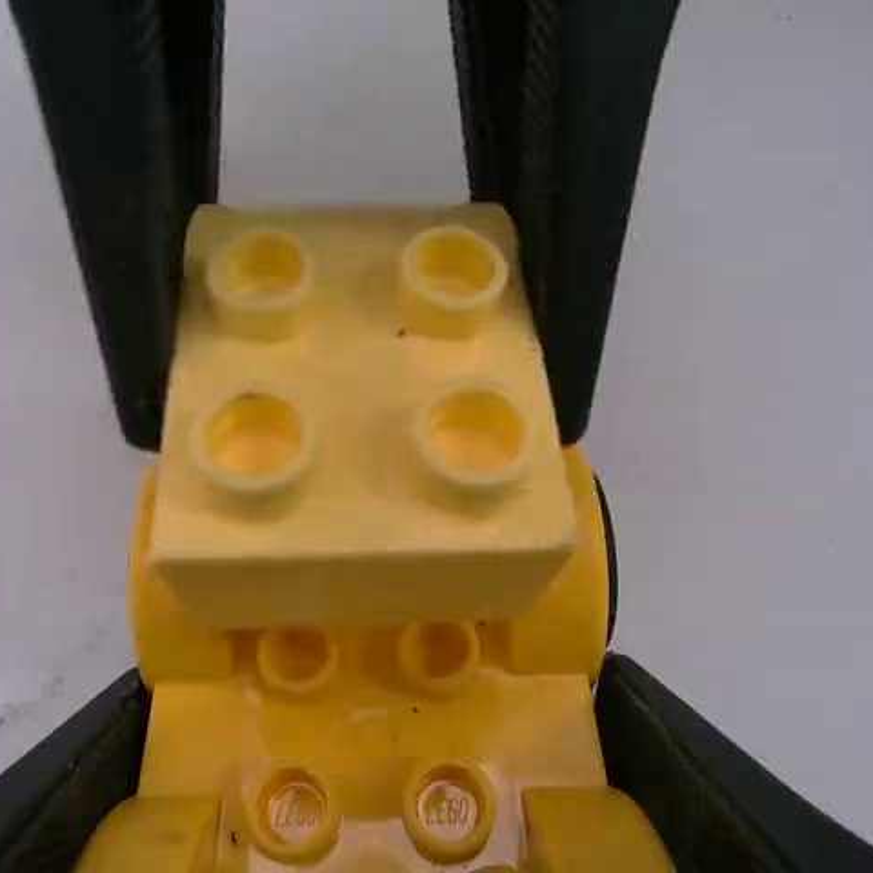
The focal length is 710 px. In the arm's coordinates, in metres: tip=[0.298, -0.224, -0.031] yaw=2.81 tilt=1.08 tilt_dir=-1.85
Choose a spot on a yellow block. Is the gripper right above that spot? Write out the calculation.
Yellow block: pixel (364, 464)
Going straight down, the gripper lands at: (377, 701)
Offset right in the image ≈ 0.004 m
Offset up in the image ≈ 0.006 m
Image right, in the arm's axes = (cos(yaw), sin(yaw)) = (cos(2.81), sin(2.81)) = (-0.946, 0.326)
Image up, in the arm's axes = (-sin(yaw), cos(yaw)) = (-0.326, -0.946)
Move = offset right · image right + offset up · image up = 0.004 · (-0.946, 0.326) + 0.006 · (-0.326, -0.946) = (-0.006, -0.004) m
Target = tip + move = (0.298, -0.224) + (-0.006, -0.004) = (0.292, -0.228) m
Length of the move = √((-0.006)² + (-0.004)²) = 0.007 m
Lined up (within 0.02 m)? 0.007 < 0.02, so yes
